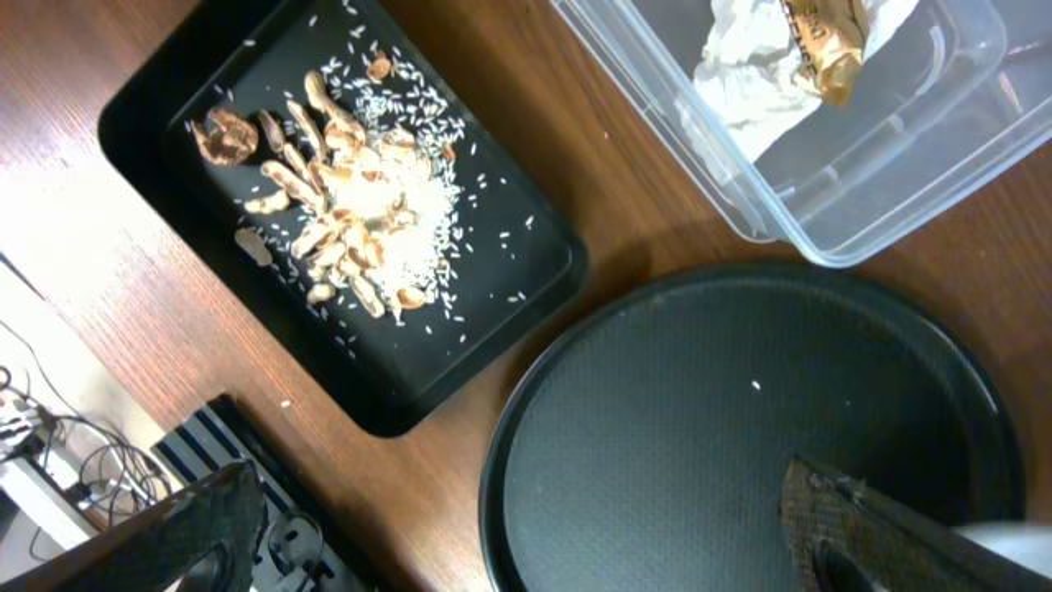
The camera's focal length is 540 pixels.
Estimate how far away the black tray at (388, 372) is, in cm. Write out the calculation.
True size ≈ 19.4 cm
Edges: (236, 292), (450, 90)
Apparent size = sqrt((450 - 236)^2 + (292 - 90)^2) = 294 px
Depth = focal length * true size / apparent size = 540 * 19.4 / 294 = 35.6 cm
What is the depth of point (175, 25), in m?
0.343
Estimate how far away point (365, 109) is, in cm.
34.6
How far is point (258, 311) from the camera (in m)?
0.351
